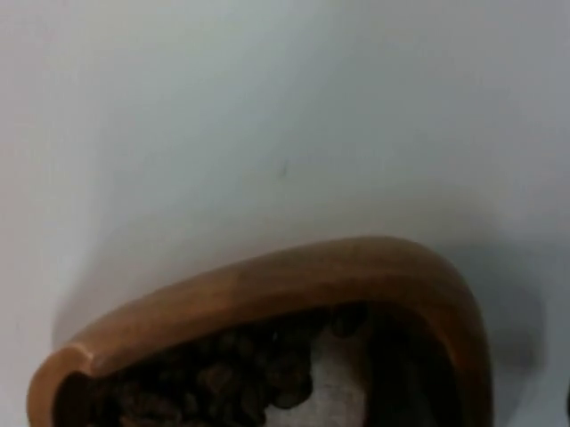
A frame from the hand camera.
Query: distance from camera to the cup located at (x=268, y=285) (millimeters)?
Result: 105 mm
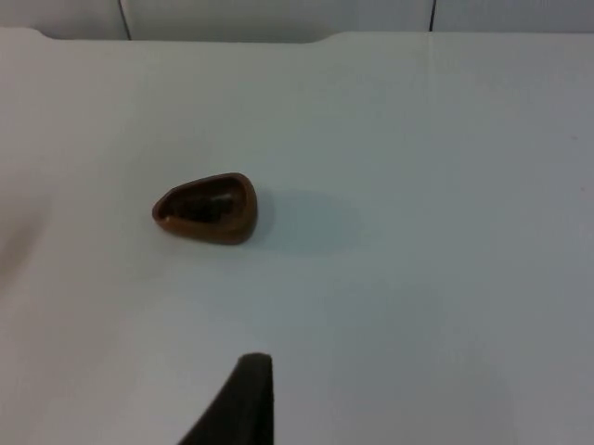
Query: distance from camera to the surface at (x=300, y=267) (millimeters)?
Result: 490 mm
